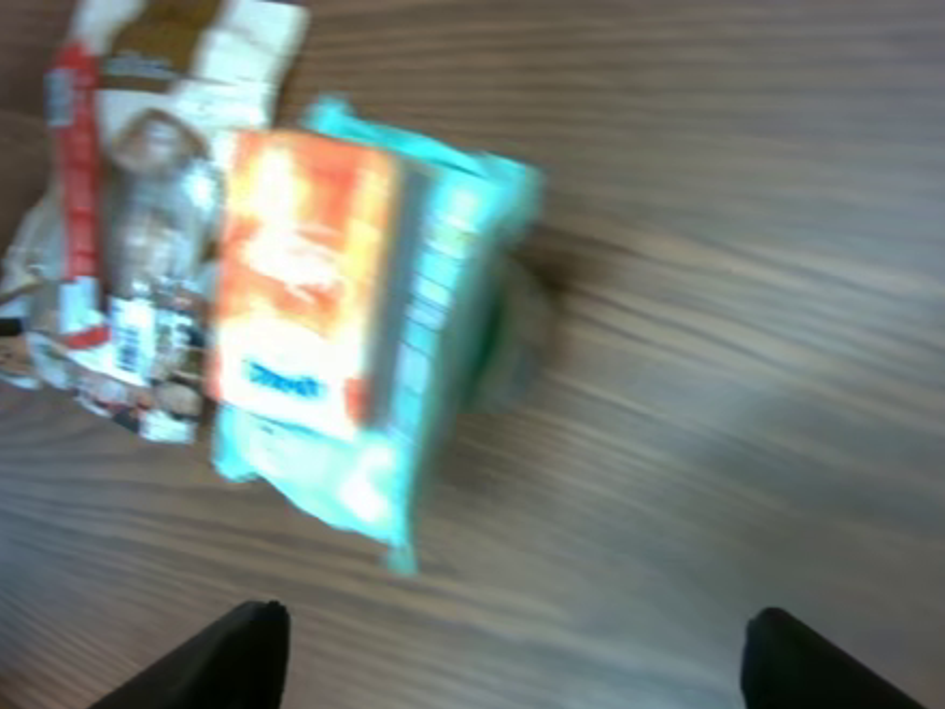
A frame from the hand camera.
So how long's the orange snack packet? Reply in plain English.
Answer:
Around 3.0 in, longest side.
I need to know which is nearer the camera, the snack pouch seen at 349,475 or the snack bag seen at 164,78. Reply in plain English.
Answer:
The snack pouch is nearer.
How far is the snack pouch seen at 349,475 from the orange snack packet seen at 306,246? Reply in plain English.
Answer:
Straight line: 2.8 in.
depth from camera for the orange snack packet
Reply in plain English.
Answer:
7.2 in from the camera.
